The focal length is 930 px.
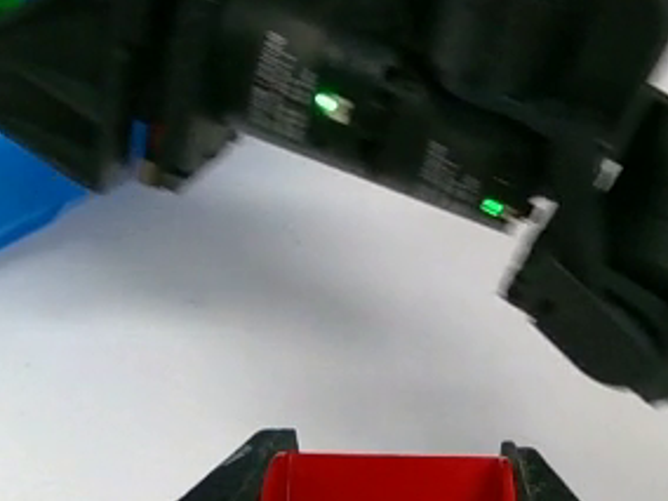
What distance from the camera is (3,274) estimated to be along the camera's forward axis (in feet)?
1.62

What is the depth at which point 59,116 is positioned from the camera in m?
0.32

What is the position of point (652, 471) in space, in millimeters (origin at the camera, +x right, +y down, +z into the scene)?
(238, 165, 659)

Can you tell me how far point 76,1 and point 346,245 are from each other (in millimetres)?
311

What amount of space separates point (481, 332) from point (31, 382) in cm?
28.7

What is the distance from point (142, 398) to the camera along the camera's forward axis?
507 mm

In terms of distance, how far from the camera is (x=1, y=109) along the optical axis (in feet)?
1.07

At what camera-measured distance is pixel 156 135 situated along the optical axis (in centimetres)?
30.7

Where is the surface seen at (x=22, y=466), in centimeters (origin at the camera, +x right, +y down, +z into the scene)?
(-15.6, 10.9, 47.2)

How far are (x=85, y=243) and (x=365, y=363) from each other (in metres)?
0.18

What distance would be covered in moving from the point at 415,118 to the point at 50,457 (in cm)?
29.7

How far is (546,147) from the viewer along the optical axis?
0.27m

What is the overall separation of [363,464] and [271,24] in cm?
19.0

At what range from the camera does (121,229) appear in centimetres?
52.7

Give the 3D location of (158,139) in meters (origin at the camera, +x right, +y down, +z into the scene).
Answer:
(-0.055, -0.034, 0.305)

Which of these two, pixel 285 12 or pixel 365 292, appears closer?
pixel 285 12

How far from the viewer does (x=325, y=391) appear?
1.827ft

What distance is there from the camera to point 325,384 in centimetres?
55.8
